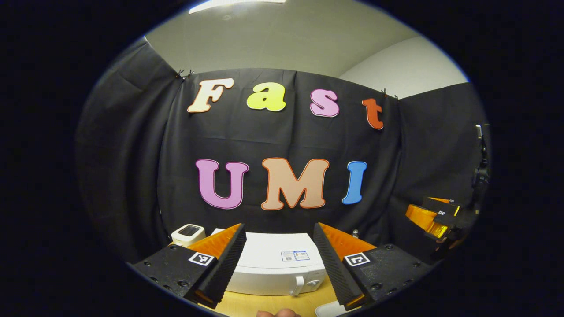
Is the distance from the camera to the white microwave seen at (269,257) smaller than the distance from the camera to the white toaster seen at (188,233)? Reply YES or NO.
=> YES.
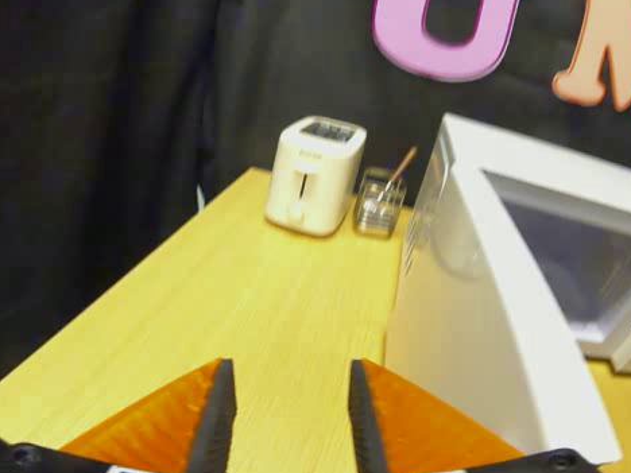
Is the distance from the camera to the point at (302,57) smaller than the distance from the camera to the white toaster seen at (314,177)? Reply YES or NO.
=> NO.
